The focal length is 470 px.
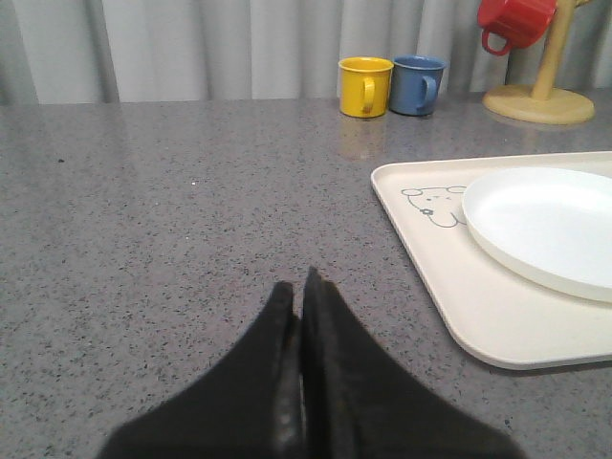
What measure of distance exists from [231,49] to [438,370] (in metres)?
0.585

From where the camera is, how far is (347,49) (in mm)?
722

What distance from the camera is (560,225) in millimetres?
419

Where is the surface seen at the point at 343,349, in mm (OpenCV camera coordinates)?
(7, 26, 85)

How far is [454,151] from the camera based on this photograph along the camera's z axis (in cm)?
57.1

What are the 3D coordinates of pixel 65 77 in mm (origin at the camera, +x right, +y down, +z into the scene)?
(-357, -193, 699)

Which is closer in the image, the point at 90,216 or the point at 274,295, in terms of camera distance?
the point at 274,295

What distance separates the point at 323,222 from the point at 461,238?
0.120 metres

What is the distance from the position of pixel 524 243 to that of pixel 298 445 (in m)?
0.364

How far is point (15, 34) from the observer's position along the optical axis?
672 mm

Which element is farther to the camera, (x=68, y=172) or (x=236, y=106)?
(x=236, y=106)

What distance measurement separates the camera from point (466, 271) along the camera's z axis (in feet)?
1.190

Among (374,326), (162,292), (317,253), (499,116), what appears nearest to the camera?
(374,326)

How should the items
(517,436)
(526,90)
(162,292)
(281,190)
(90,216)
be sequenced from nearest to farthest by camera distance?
(517,436) → (162,292) → (90,216) → (281,190) → (526,90)

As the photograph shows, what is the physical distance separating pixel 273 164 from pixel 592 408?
372mm

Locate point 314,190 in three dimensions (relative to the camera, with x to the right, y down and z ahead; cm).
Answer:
(0.8, -1.8, 48.0)

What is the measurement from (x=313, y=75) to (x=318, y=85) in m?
0.019

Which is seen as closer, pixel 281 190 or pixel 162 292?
pixel 162 292

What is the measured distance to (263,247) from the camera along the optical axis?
39.1 centimetres

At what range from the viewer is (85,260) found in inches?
14.75

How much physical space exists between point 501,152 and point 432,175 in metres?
0.123

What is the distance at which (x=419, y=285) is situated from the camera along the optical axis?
350 mm

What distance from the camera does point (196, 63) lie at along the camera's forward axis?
0.709 m
